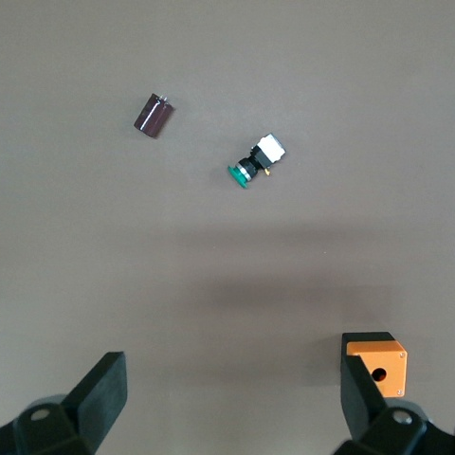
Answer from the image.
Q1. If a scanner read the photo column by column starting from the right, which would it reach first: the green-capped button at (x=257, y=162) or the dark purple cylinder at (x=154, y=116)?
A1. the green-capped button

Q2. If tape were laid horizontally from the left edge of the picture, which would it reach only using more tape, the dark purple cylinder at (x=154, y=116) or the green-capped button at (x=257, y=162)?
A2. the green-capped button

